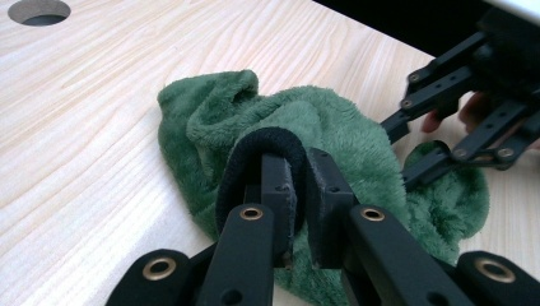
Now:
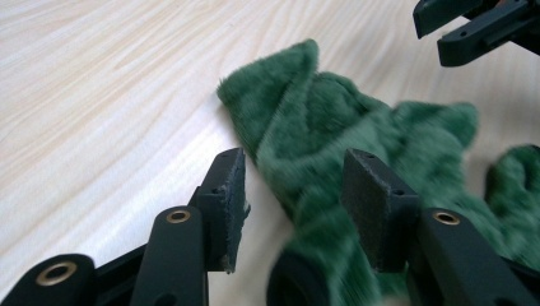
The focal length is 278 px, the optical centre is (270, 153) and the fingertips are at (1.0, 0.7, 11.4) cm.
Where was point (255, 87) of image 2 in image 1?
[190, 89]
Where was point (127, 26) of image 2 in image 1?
[77, 50]
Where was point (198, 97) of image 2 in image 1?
[141, 111]
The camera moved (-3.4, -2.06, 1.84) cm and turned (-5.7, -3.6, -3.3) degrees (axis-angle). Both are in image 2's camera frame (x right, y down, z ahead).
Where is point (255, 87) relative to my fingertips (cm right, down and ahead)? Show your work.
Same point in image 1: (190, 89)
Lens distortion: small
With the camera's turn undone = (190, 89) rotated by (5.7, 3.6, 3.3) degrees = (211, 56)
Parallax in x = 211 - 255 = -44 px
Pixels from centre = 211 - 270 = -59 px
Depth = (focal length * move right - pixels from centre * move ahead) / parallax = (278 * (-3.4) - (-59) * 1.84) / (-44) = (-945.2 - (-108.56)) / (-44) = -836.64 / (-44) = 19.0 cm
Right of the camera = (x - centre x) * depth / focal length = (255 - 270) * 19.0 / 278 = -1.0 cm
Down from the camera = (y - centre y) * depth / focal length = (87 - 153) * 19.0 / 278 = -4.5 cm
Offset = (right, down, depth) - fingertips = (-1.0, -4.5, 19.0) - (1.0, 0.7, 11.4) = (-2.0, -5.2, 7.6) cm
Would closing now pinch that exact spot? no
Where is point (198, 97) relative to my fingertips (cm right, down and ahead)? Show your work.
Same point in image 1: (141, 111)
Lens distortion: small
With the camera's turn undone = (141, 111) rotated by (5.7, 3.6, 3.3) degrees = (163, 77)
Parallax in x = 163 - 198 = -35 px
Pixels from centre = 163 - 270 = -107 px
Depth = (focal length * move right - pixels from centre * move ahead) / parallax = (278 * (-3.4) - (-107) * 1.84) / (-35) = (-945.2 - (-196.88)) / (-35) = -748.32 / (-35) = 21.4 cm
Right of the camera = (x - centre x) * depth / focal length = (198 - 270) * 21.4 / 278 = -5.5 cm
Down from the camera = (y - centre y) * depth / focal length = (97 - 153) * 21.4 / 278 = -4.3 cm
Offset = (right, down, depth) - fingertips = (-5.5, -4.3, 21.4) - (1.0, 0.7, 11.4) = (-6.5, -5.0, 10.0) cm
Would closing now pinch that exact spot? no
